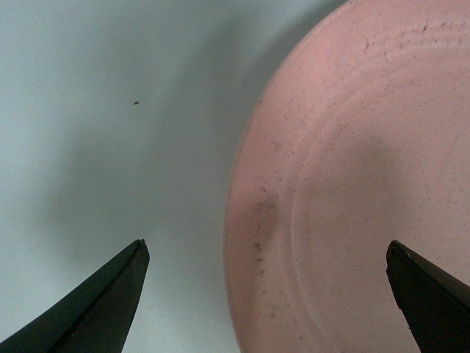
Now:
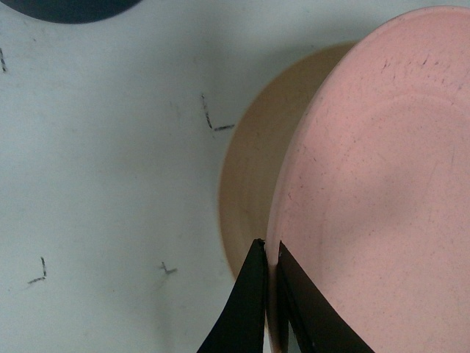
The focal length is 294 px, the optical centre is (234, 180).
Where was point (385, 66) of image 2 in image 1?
moved
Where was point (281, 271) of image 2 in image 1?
on the gripper
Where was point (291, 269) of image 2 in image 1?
on the gripper
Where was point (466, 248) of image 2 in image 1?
out of view
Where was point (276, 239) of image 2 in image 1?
moved
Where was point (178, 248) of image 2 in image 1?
out of view
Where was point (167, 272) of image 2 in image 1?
out of view
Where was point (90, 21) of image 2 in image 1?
out of view
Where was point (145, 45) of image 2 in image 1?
out of view
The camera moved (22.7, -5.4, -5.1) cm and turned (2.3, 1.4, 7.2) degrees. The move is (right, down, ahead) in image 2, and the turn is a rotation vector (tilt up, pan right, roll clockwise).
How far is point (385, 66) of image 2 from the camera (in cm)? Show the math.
In image 1: it moved, so can't triangulate
Estimated depth ~ 13.1 cm
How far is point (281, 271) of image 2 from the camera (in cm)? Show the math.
In image 1: it moves with the camera, so can't triangulate
Estimated depth ~ 8.2 cm
